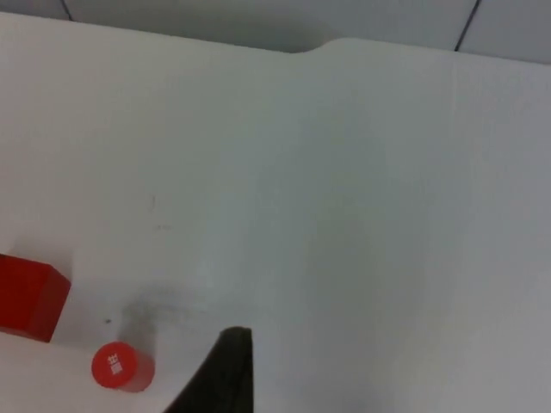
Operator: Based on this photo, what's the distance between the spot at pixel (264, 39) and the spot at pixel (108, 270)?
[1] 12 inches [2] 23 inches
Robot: 1
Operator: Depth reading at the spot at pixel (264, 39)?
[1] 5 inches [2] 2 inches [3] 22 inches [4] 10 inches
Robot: 3
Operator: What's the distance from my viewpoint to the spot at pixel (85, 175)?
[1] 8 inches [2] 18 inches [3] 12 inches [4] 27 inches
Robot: 2
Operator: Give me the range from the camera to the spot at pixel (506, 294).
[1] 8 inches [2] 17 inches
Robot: 2
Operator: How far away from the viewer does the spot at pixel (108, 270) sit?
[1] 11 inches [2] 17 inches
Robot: 2
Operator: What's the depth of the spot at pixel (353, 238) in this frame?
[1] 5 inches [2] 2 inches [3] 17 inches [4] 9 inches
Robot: 3
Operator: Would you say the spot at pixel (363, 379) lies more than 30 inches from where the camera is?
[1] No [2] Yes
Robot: 1
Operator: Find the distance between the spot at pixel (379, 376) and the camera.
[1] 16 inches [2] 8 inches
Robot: 1
